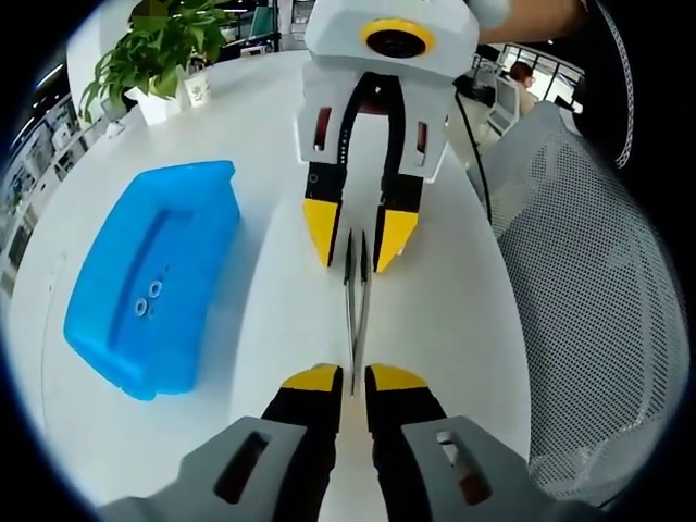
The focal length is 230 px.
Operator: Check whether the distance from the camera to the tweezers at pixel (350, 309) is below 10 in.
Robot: Yes.
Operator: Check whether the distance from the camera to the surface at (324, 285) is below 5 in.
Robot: No.
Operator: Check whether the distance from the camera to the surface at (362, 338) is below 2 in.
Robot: No.
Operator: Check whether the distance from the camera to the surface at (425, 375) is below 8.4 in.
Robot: Yes.
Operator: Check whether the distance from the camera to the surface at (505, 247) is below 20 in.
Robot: Yes.
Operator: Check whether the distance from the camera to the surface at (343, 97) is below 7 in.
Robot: Yes.
